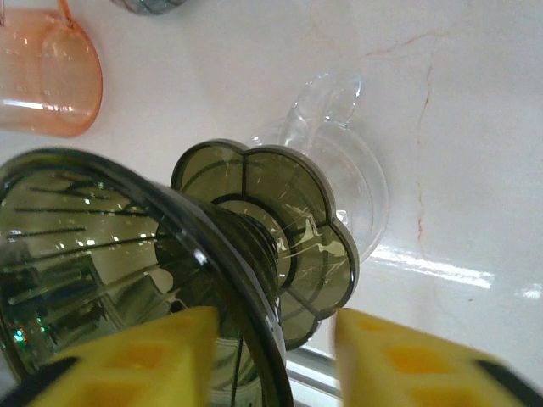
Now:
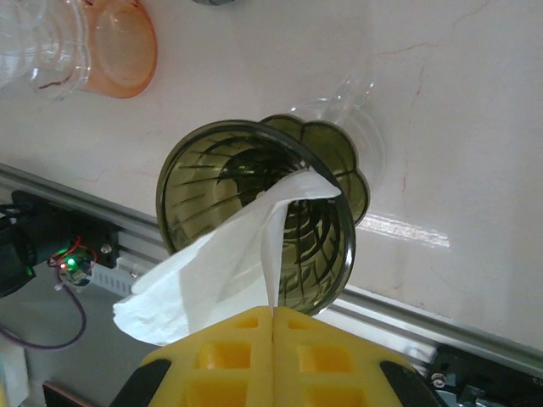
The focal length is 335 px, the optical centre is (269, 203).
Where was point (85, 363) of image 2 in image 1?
out of view
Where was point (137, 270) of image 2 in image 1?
hidden
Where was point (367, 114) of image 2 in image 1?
[359, 136]
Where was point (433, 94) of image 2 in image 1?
[449, 101]
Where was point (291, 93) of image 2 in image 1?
[259, 116]
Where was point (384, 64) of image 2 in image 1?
[376, 67]
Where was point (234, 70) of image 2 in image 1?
[189, 93]
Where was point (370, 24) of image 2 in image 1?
[351, 15]
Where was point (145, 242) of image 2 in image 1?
hidden
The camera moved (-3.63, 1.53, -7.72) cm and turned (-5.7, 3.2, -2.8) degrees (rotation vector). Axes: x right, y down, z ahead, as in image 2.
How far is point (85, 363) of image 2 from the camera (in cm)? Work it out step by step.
In image 1: out of view, so can't triangulate
Depth: about 60.8 cm
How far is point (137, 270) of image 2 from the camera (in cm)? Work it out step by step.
In image 1: hidden, so can't triangulate
Depth: about 46.4 cm
